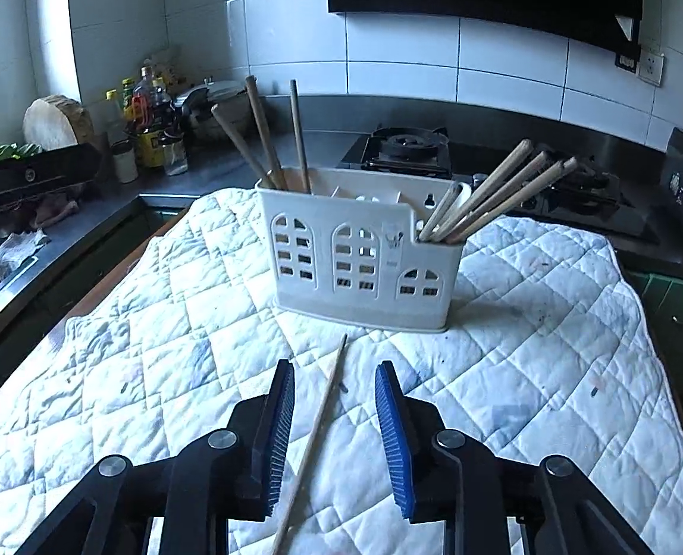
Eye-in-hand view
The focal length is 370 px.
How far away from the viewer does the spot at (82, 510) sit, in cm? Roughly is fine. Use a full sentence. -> The camera is separated from the spot at (82, 510) by 5cm.
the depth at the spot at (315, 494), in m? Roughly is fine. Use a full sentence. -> The range from the camera to the spot at (315, 494) is 0.24m.
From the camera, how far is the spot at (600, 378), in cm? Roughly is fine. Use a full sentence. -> In camera coordinates, the spot at (600, 378) has a depth of 30cm.
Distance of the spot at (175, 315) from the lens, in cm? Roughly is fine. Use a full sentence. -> The spot at (175, 315) is at a depth of 40cm.
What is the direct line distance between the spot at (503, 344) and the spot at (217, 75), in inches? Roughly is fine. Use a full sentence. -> In the real scene, the spot at (503, 344) and the spot at (217, 75) are separated by 47in, point to point.
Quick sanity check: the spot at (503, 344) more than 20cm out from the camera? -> yes
